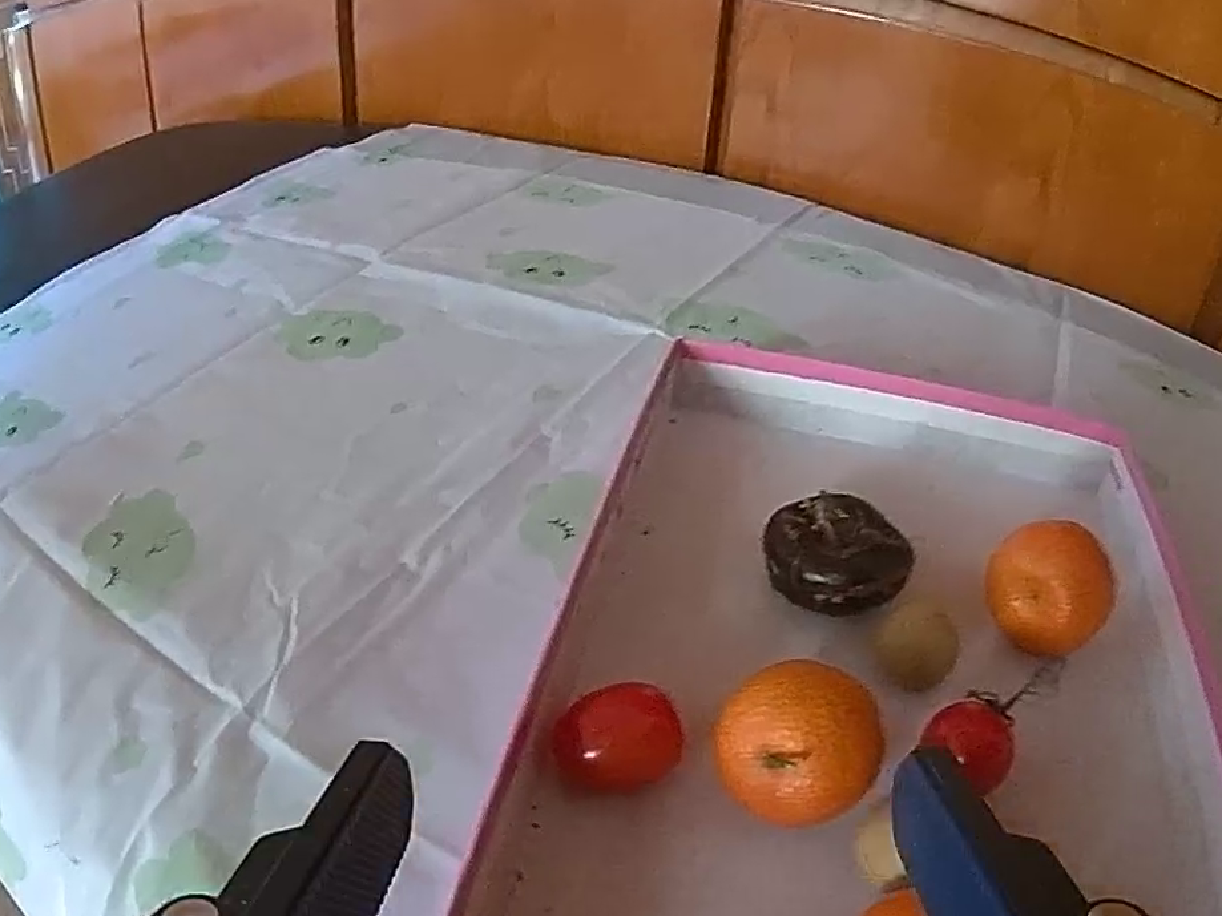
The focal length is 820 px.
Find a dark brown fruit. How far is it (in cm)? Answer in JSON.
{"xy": [837, 557], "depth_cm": 23.2}
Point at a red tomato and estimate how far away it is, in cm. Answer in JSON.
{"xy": [622, 737], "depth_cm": 18.5}
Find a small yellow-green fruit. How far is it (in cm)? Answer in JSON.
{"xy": [918, 641], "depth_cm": 21.6}
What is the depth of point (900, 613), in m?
0.221
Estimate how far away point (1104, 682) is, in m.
0.231
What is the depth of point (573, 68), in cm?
56.6
